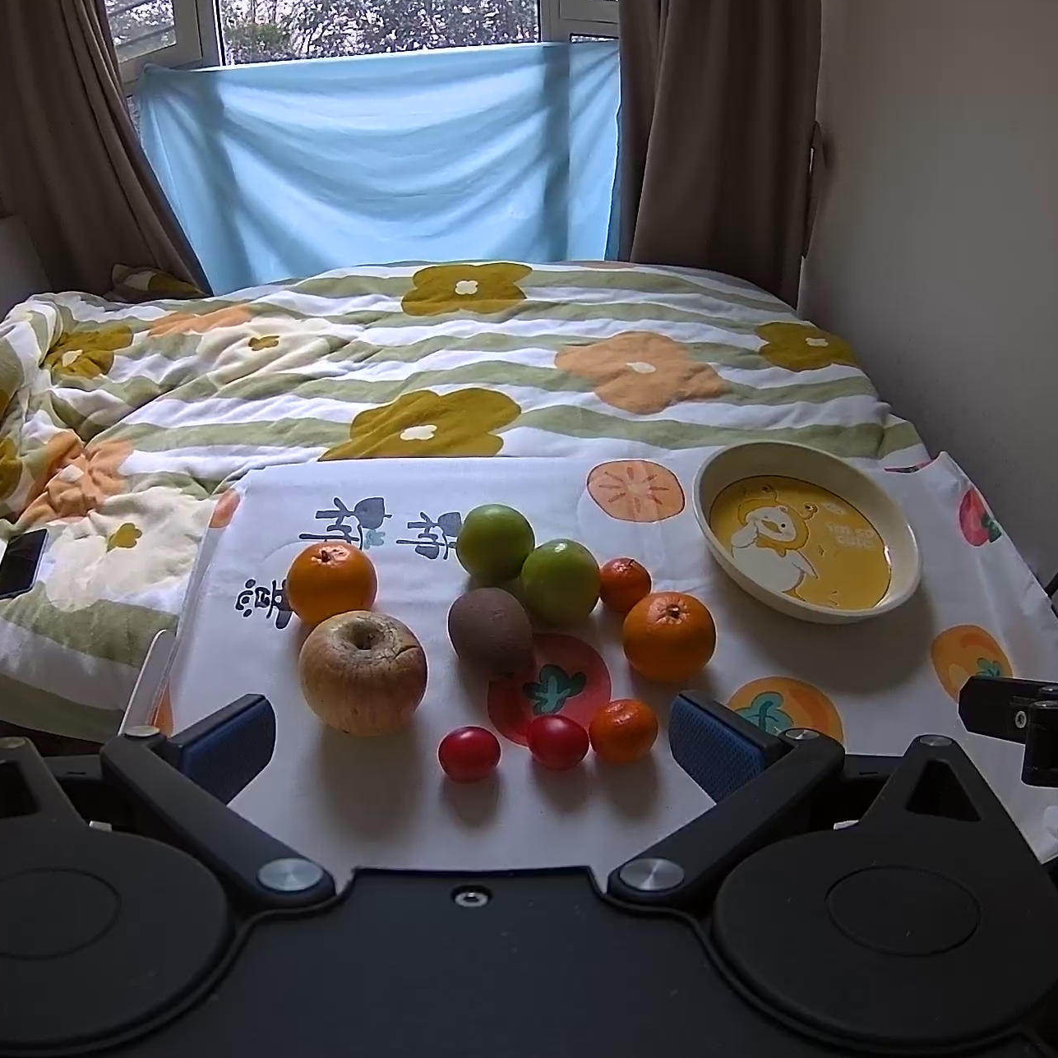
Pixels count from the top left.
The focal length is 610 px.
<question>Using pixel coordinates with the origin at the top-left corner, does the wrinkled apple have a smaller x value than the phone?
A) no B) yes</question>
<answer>A</answer>
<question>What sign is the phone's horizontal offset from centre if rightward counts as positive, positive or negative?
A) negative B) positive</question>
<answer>A</answer>
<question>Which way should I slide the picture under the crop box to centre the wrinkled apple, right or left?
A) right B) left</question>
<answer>A</answer>
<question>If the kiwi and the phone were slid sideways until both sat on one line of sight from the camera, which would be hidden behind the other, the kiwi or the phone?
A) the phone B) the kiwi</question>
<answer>A</answer>
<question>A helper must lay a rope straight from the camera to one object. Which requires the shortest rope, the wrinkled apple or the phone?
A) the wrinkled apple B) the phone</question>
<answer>A</answer>
